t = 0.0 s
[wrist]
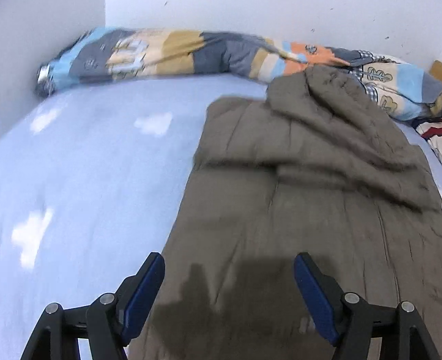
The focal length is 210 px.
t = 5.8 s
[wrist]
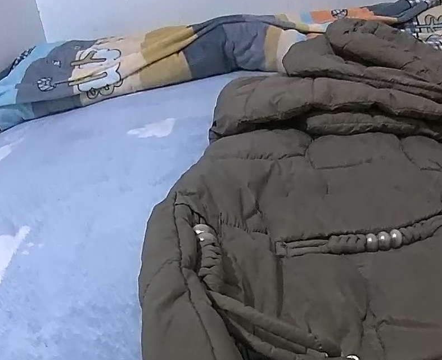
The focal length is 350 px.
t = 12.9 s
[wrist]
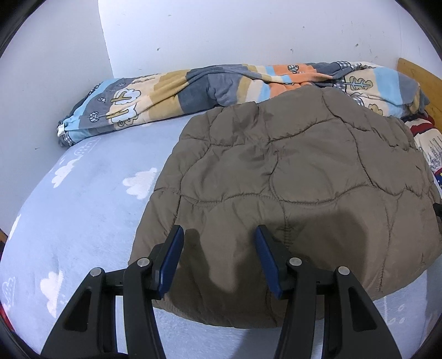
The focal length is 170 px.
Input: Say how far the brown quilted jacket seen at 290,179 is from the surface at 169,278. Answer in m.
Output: 0.13
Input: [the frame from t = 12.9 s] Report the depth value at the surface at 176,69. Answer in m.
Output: 0.78
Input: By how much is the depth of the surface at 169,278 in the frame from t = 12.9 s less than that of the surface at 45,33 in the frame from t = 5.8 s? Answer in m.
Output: 1.11
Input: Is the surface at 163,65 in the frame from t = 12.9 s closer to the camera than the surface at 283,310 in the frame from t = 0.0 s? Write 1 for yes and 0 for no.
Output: 0
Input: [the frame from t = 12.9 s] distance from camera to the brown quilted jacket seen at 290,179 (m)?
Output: 0.15
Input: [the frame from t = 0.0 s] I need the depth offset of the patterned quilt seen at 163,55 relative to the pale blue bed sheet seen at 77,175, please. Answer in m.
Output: 0.26
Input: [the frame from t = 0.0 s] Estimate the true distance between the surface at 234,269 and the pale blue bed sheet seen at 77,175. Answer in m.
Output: 0.28
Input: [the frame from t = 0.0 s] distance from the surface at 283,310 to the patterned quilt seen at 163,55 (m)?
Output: 0.66
